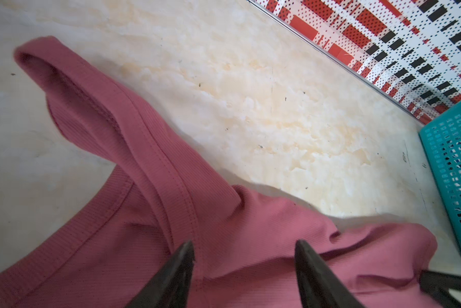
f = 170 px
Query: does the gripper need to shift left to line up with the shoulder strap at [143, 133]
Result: Yes
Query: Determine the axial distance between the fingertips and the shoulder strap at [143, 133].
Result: 7.0cm from the fingertips.
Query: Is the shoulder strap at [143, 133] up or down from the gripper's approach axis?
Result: It's up.
